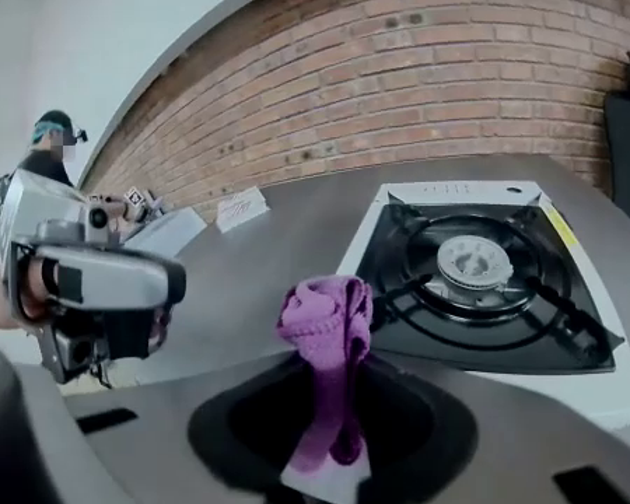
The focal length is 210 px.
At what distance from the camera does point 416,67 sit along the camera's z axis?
1.506 feet

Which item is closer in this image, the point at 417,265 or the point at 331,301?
the point at 331,301

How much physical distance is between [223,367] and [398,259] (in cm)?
26.9

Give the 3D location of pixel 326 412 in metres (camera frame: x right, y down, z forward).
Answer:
(0.005, 0.079, 0.090)

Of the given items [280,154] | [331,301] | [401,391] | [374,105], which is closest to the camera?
[401,391]

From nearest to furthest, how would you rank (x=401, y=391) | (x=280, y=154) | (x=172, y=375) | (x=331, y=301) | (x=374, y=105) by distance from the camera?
(x=401, y=391), (x=331, y=301), (x=172, y=375), (x=374, y=105), (x=280, y=154)

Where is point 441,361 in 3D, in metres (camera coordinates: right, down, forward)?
(0.081, 0.072, 0.114)

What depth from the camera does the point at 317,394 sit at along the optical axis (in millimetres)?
91

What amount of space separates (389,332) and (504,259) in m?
0.129

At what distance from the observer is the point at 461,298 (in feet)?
0.471

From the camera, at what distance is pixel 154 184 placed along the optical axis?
1.222 meters

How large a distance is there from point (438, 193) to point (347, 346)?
0.273 metres

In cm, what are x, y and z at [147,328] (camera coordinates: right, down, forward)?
(-12.6, 5.7, 13.3)

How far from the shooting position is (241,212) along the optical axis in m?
0.650

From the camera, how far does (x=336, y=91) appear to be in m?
0.589

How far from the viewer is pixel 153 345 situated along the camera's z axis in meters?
0.145

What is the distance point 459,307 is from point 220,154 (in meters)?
1.072

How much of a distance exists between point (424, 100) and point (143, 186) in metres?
1.764

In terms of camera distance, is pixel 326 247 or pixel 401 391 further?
pixel 326 247

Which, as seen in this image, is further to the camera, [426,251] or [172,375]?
[172,375]

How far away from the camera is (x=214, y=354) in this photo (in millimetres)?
286

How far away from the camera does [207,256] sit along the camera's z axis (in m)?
0.554

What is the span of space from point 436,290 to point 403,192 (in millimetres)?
196
